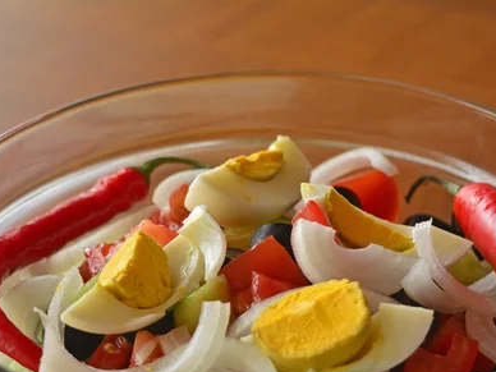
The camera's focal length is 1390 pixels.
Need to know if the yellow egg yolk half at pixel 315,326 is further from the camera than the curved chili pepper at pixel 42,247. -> No
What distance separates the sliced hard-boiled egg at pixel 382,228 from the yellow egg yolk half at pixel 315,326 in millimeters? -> 74
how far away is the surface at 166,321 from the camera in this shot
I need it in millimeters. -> 440
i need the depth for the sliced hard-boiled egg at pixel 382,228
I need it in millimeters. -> 470
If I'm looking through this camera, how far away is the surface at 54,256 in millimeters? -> 504
